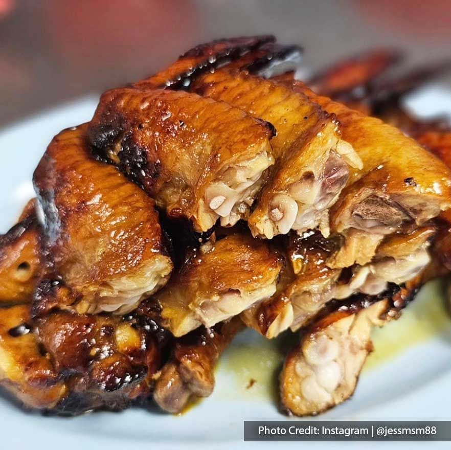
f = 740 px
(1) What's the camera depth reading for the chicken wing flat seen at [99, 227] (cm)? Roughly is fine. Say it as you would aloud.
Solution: Twenty-six centimetres.
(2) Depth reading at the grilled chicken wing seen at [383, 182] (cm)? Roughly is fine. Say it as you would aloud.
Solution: Twenty-six centimetres.
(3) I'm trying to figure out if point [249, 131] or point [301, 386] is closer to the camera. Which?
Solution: Point [249, 131].
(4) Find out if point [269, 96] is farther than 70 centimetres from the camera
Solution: Nope.
